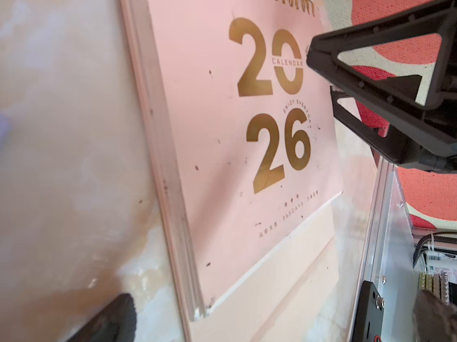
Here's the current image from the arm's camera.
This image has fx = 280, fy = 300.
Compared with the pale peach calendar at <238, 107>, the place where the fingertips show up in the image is lower.
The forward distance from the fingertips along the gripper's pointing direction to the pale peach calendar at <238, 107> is 0.061 m.
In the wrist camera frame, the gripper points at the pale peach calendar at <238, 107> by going up.
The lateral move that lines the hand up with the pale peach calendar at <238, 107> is 0.015 m left.
